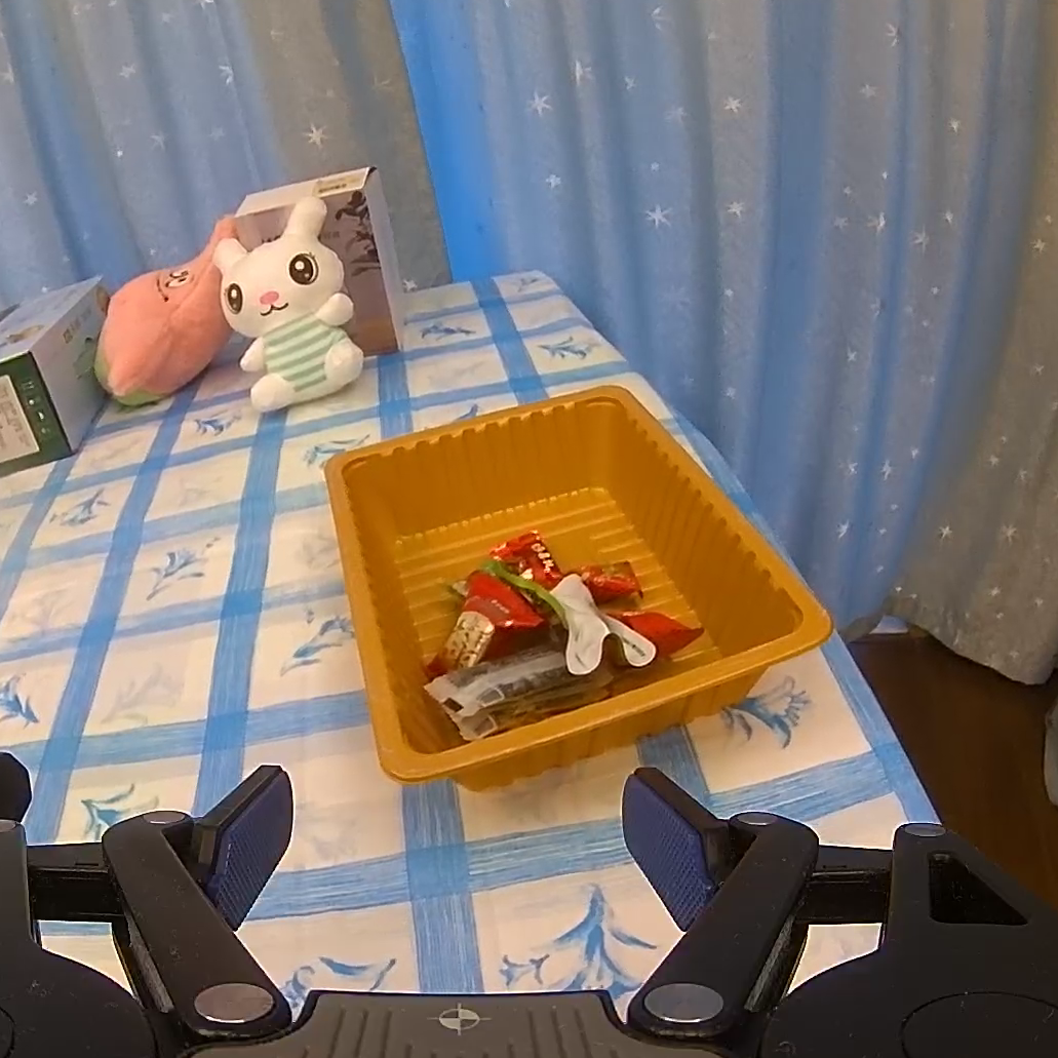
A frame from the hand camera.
Hey, how wide's the tray @ (x=588, y=469) in centimetres?
21.4 cm

Estimate the distance from the camera to the tray @ (x=588, y=469). Give it in centimetres.
53.4 cm

How far from the camera would you say the pink plush @ (x=165, y=330) is in centimetres?
72.5 cm

